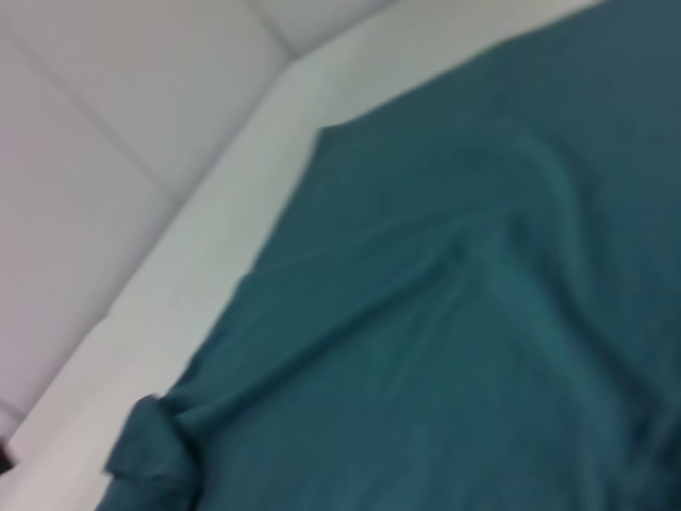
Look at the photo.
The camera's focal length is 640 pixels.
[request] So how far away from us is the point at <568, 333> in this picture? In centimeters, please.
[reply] ~33 centimeters
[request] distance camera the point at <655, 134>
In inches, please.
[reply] ~16 inches
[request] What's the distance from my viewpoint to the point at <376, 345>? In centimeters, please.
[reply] ~44 centimeters
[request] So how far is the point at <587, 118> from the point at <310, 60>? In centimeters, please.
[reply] ~75 centimeters
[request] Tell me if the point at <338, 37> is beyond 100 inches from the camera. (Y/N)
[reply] N
